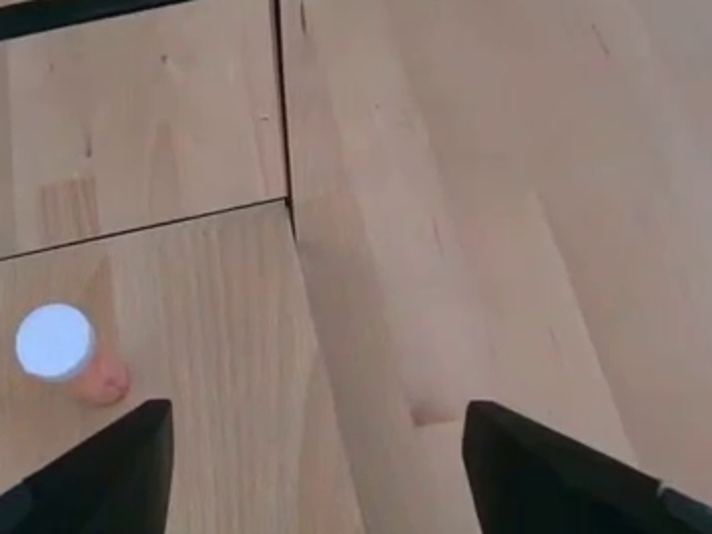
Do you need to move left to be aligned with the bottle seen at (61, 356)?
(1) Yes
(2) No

1

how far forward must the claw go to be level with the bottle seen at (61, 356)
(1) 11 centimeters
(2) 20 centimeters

1

